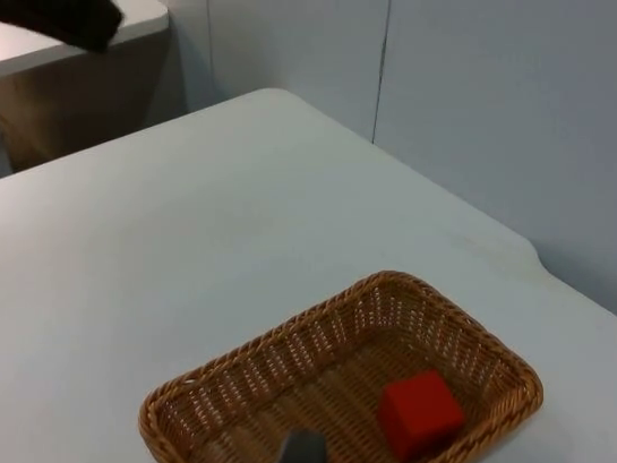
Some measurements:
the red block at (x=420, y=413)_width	7 cm
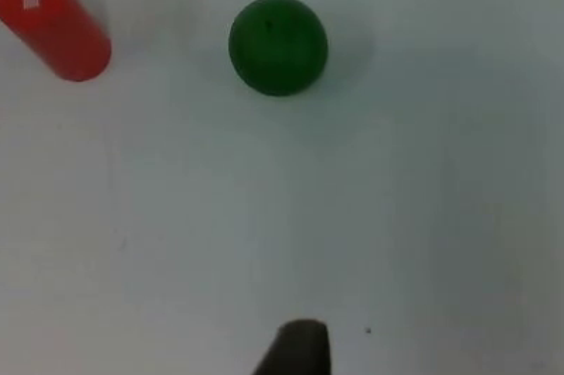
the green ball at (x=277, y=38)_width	4 cm
